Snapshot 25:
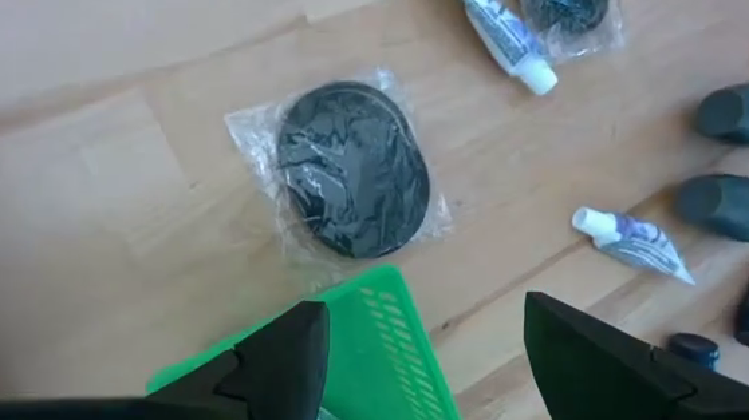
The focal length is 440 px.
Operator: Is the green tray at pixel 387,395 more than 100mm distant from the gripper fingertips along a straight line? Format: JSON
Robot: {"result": true}
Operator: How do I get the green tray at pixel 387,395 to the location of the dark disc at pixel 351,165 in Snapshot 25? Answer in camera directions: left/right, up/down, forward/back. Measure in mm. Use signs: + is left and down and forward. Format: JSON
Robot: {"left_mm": 20, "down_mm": -133, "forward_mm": -20}
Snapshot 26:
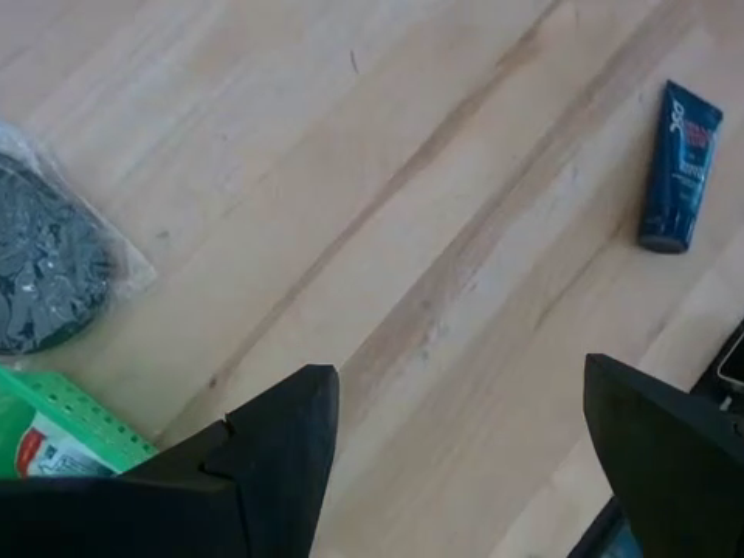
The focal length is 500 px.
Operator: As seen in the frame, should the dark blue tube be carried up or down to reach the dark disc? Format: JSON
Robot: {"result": "down"}
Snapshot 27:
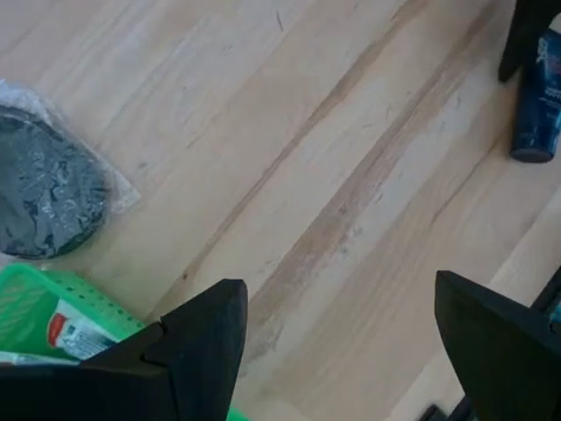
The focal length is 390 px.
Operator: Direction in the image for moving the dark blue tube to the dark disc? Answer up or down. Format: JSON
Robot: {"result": "down"}
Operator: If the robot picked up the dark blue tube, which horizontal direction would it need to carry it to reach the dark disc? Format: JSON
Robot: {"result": "left"}
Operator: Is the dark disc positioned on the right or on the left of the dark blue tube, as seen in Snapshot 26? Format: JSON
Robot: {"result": "left"}
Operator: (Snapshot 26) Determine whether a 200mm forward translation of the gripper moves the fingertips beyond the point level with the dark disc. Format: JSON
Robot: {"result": true}
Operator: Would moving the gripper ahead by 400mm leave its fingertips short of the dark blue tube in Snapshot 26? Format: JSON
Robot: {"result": false}
